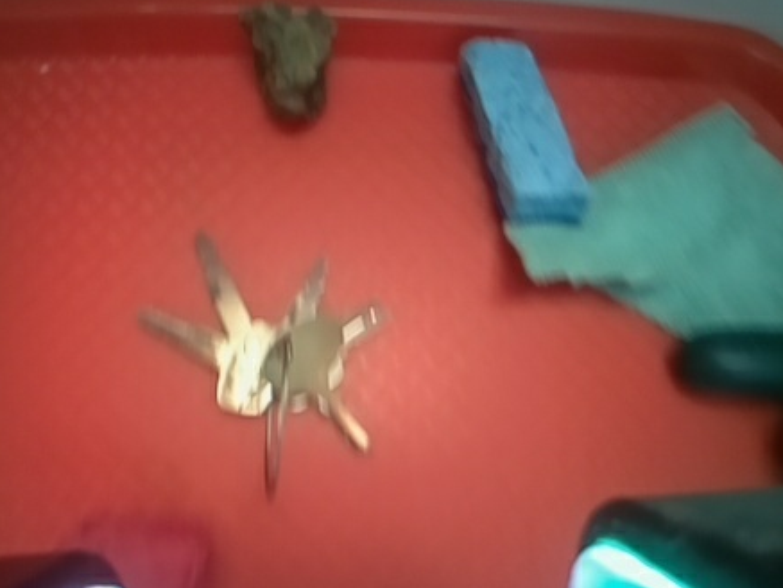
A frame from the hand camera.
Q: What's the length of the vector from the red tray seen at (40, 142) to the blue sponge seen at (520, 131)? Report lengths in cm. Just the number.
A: 17.4
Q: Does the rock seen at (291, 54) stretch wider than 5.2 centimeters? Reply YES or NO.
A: NO.
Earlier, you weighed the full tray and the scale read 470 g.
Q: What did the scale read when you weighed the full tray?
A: 470 g
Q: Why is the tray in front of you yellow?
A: It isn't yellow; the tray is red.
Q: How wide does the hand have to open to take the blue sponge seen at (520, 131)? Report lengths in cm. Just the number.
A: 2.9
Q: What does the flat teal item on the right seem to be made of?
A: Fabric, like a cloth.
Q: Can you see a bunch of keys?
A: Yes, a bunch of keys.
